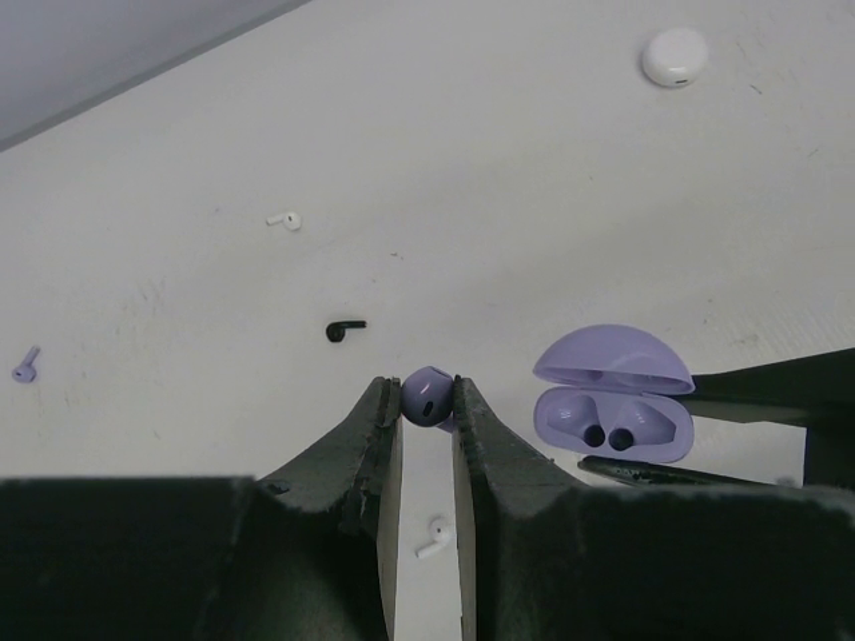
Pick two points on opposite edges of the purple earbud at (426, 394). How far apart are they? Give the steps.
True span ≈ 1.6 cm
Endpoints: (426, 367), (426, 426)
Span in pixels = 426 − 367 = 59 px
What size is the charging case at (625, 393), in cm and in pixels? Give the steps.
True span ≈ 4.3 cm
Endpoints: (544, 393), (688, 393)
Span in pixels = 688 − 544 = 144 px
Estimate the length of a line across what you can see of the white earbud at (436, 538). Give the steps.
True span ≈ 2.8 cm
Endpoints: (428, 556), (446, 520)
Span in pixels = √((446 − 428)² + (556 − 520)²) = 40 px
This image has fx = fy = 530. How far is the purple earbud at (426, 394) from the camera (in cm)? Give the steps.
Depth = focal length × true span / span in pixels = 530 × 1.6 / 59 = 14.4 cm
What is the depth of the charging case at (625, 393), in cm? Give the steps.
Depth = focal length × true span / span in pixels = 530 × 4.3 / 144 = 15.8 cm
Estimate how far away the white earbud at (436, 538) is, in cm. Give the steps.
Depth = focal length × true span / span in pixels = 530 × 2.8 / 40 = 37.1 cm
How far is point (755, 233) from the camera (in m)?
0.39
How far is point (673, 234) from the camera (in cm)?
39.9
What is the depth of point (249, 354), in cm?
43.4
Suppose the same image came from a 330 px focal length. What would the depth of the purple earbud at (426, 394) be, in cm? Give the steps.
Depth = focal length × true span / span in pixels = 330 × 1.6 / 59 = 8.9 cm
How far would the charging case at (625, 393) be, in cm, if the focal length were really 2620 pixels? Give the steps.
Depth = focal length × true span / span in pixels = 2620 × 4.3 / 144 = 78.2 cm
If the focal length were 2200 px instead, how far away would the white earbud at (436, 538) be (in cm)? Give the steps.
Depth = focal length × true span / span in pixels = 2200 × 2.8 / 40 = 154.0 cm
